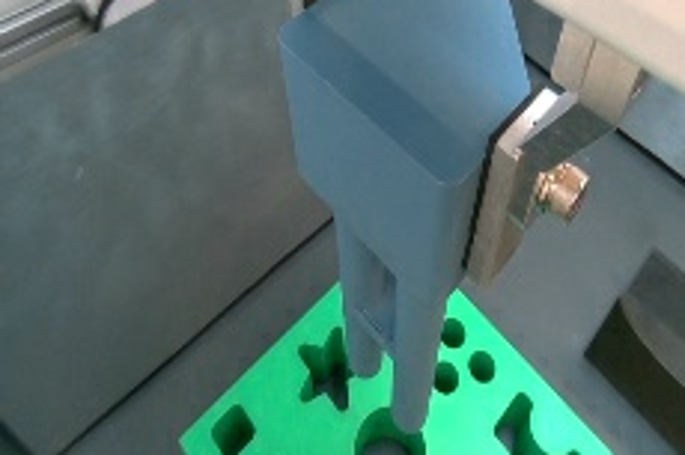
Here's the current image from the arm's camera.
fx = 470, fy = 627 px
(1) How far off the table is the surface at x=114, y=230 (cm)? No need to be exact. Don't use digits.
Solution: Zero centimetres.
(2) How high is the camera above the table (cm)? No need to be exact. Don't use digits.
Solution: Thirty-nine centimetres.
